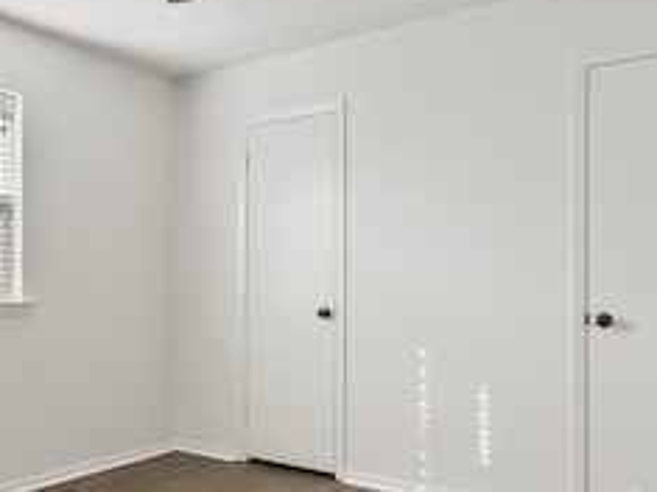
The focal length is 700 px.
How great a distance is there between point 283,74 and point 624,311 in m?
2.40

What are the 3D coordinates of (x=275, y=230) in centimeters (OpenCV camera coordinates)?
(-38, -9, 449)

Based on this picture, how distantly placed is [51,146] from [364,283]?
2016mm

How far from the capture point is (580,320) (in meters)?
3.55

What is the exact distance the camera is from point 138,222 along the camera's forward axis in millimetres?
4584

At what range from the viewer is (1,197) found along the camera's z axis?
3.69 metres

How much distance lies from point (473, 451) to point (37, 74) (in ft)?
10.5

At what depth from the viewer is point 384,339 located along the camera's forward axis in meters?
4.08

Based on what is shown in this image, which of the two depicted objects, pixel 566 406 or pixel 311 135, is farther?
pixel 311 135

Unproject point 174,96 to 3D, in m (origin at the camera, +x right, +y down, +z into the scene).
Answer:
(-1.13, -1.05, 4.92)

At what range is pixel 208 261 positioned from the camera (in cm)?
476

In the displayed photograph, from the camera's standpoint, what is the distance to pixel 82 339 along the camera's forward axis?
4102 millimetres

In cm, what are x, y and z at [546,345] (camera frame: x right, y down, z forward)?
(103, 50, 363)

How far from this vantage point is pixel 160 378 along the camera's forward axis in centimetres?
469

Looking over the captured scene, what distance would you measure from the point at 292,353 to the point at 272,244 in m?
0.71

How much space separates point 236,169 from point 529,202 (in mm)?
1898

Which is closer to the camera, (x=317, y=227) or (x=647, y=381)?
(x=647, y=381)

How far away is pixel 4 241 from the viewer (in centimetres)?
372

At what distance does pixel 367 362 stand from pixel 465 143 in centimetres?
133

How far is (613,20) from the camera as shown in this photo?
3.58 m

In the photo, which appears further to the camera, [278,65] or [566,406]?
[278,65]
